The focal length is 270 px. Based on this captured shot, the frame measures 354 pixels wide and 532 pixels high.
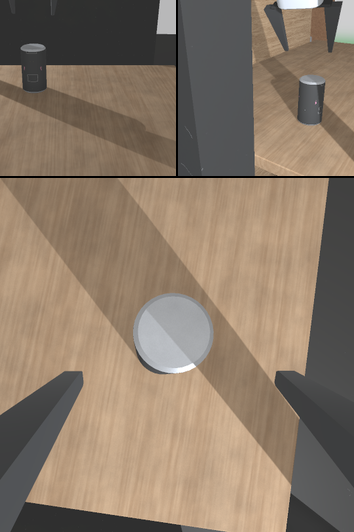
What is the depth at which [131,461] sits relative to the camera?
1.048ft

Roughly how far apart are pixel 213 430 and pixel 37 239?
325mm

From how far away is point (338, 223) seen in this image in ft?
4.745

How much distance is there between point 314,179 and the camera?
38.1 centimetres

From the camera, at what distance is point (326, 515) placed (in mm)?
1315

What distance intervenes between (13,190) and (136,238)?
0.548 feet

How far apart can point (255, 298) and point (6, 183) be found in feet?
1.151

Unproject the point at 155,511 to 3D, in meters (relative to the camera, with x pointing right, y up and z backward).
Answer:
(-0.026, -0.187, -0.319)

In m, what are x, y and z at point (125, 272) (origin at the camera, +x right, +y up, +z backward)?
(-0.066, 0.105, -0.337)

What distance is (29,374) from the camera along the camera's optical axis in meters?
0.311

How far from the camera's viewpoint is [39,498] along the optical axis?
0.991 ft

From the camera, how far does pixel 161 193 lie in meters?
0.351

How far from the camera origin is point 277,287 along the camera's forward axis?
36.2 centimetres

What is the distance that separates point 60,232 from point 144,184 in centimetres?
12.7

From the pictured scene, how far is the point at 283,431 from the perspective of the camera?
13.66 inches

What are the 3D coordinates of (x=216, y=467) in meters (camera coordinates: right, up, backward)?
(0.048, -0.138, -0.332)
